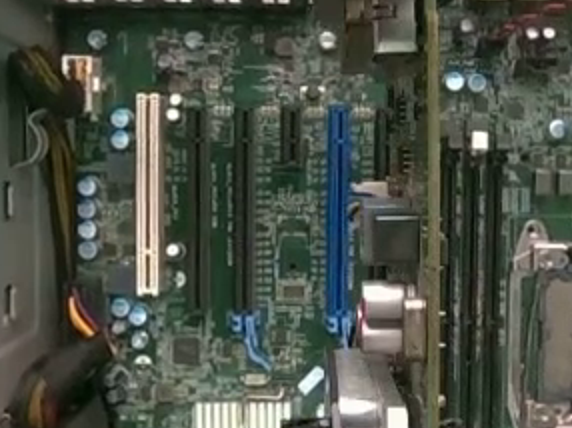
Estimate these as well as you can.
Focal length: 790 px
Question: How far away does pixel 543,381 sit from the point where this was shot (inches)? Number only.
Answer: 13.7

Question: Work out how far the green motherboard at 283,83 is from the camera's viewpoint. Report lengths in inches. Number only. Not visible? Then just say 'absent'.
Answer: 13.7

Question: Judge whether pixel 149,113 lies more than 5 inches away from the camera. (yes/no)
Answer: Yes.

